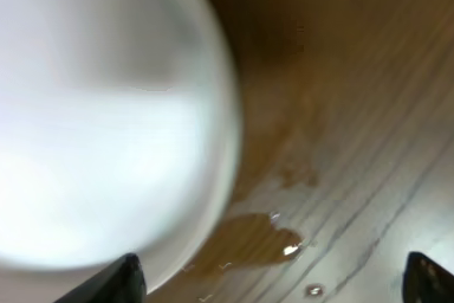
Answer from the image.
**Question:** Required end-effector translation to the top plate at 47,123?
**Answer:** left: 10.4 cm / up: 0.6 cm / forward: 9.5 cm

